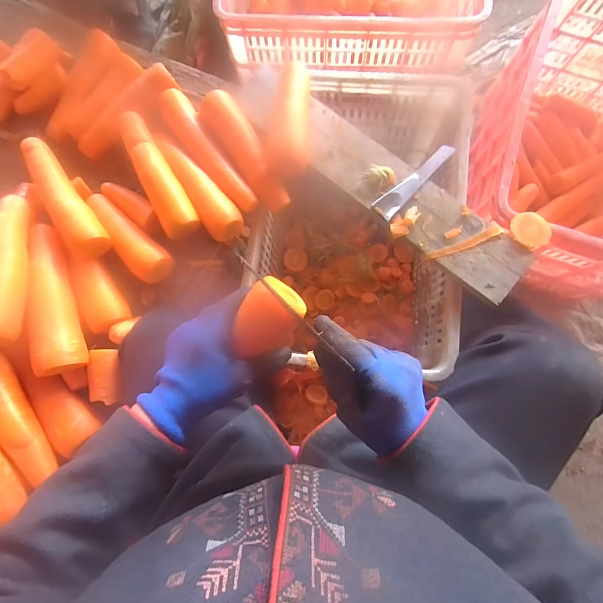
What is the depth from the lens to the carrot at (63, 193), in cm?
53.5
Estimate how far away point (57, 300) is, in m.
0.472
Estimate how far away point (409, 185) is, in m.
0.540
